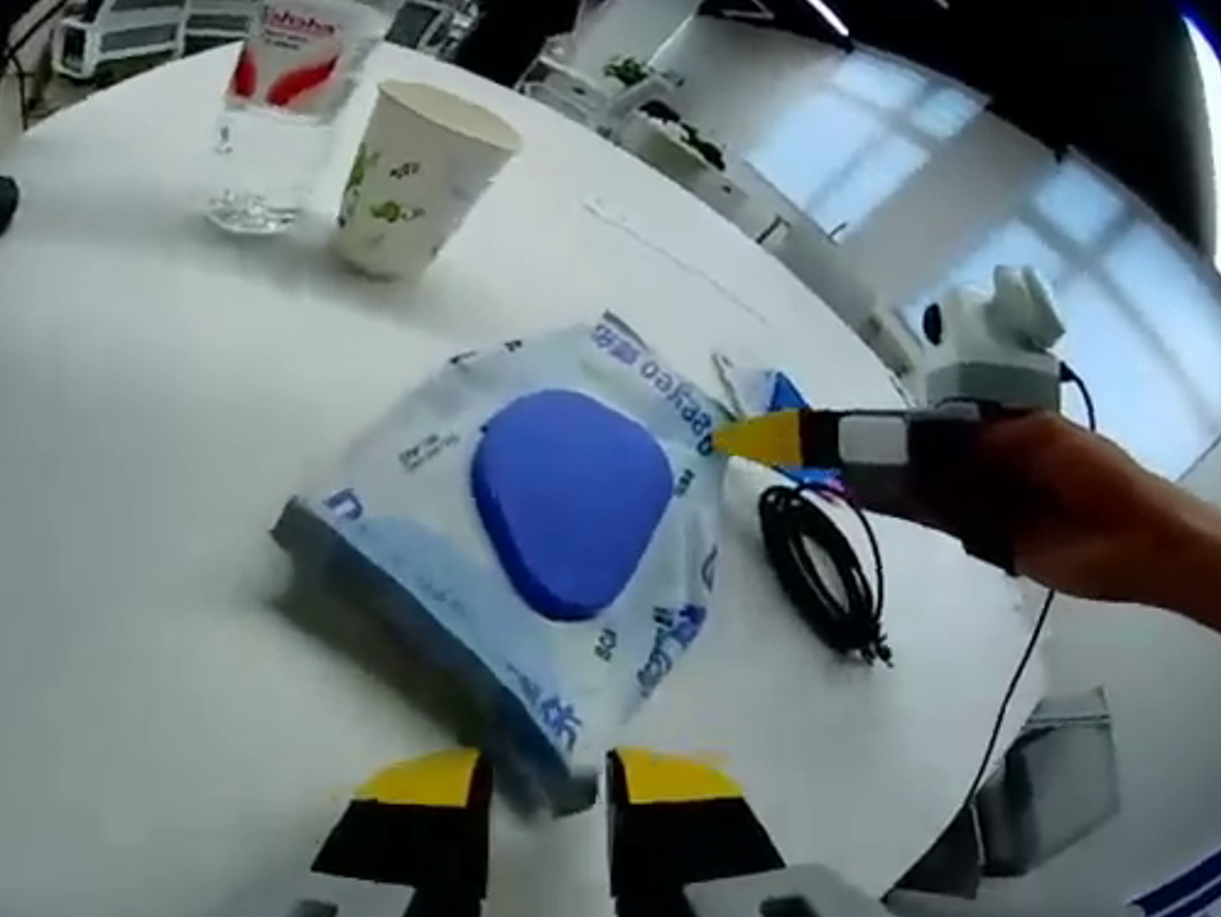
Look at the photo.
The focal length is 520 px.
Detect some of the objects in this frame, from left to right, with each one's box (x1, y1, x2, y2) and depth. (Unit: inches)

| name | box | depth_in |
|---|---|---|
| blue and white package | [272, 314, 728, 809] | 5.0 |
| paper cup | [333, 81, 522, 280] | 6.0 |
| blue oval object | [471, 390, 674, 620] | 6.8 |
| white office chair | [520, 59, 610, 127] | 84.1 |
| white office chair | [596, 74, 679, 145] | 68.1 |
| coiled black cable | [758, 483, 892, 664] | 11.1 |

